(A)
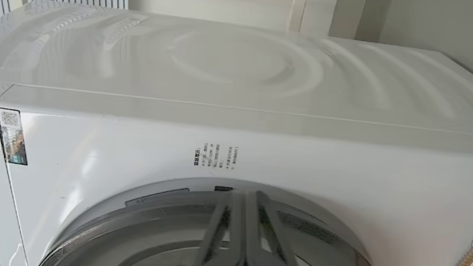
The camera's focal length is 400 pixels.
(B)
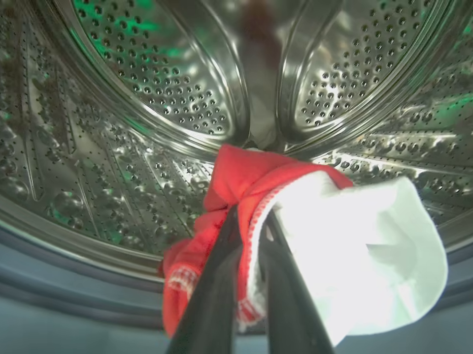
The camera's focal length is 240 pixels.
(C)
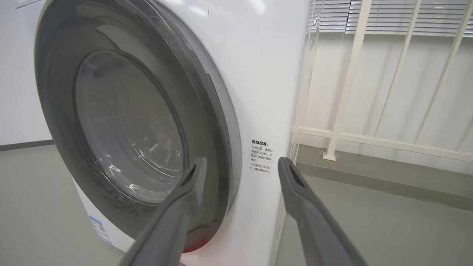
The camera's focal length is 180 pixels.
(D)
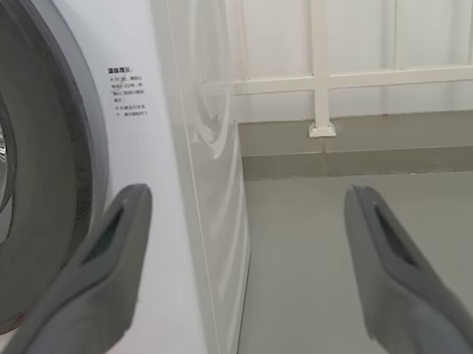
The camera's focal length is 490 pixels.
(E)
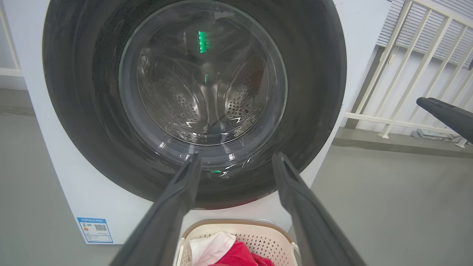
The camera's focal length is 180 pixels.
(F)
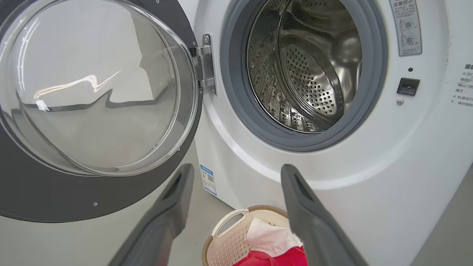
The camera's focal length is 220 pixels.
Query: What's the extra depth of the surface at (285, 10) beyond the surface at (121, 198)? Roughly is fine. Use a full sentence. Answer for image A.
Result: Measured from the camera, the surface at (285, 10) sits behind the surface at (121, 198) by 78 centimetres.
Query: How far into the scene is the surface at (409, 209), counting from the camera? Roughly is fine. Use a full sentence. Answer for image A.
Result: The distance from the camera to the surface at (409, 209) is 47 centimetres.
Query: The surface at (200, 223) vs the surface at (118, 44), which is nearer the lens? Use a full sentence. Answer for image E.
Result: Of the surface at (200, 223) and the surface at (118, 44), nearest the camera position is the surface at (118, 44).
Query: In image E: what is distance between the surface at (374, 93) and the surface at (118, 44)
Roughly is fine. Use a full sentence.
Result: The Euclidean distance from the surface at (374, 93) to the surface at (118, 44) measures 169 centimetres.
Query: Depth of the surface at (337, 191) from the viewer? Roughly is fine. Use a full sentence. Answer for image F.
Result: The estimated depth of the surface at (337, 191) from the camera is 41 centimetres.
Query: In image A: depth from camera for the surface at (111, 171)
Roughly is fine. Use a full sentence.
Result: The distance between the lens and the surface at (111, 171) is 43 centimetres.
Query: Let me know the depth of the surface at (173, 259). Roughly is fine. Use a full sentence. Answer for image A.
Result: Seen from the camera, the surface at (173, 259) lies at a depth of 48 centimetres.
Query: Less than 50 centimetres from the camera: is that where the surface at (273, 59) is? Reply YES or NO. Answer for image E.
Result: YES
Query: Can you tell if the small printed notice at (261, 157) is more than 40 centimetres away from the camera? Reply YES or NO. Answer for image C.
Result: NO
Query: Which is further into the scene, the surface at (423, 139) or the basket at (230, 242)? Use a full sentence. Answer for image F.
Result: Between the surface at (423, 139) and the basket at (230, 242), the one lying at greater depth is the basket at (230, 242).
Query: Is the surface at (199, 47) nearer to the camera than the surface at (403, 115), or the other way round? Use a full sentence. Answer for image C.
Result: Between the surface at (403, 115) and the surface at (199, 47), the one closer to the camera is the surface at (199, 47).
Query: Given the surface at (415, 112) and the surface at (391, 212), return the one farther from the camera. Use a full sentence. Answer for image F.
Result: Between the surface at (391, 212) and the surface at (415, 112), the one that lies farther from the camera is the surface at (391, 212).
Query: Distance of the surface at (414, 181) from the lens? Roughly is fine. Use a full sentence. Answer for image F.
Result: The surface at (414, 181) sits 32 centimetres from the camera.
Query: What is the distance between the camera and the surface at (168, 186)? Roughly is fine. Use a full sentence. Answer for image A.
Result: The estimated depth of the surface at (168, 186) from the camera is 43 centimetres.
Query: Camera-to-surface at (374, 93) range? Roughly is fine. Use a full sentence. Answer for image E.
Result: In camera coordinates, the surface at (374, 93) has a depth of 138 centimetres.
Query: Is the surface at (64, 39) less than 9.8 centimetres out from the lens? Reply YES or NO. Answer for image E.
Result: NO
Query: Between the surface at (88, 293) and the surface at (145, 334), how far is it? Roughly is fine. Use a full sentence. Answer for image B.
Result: The segment joining the surface at (145, 334) and the surface at (88, 293) has a length of 5 centimetres.
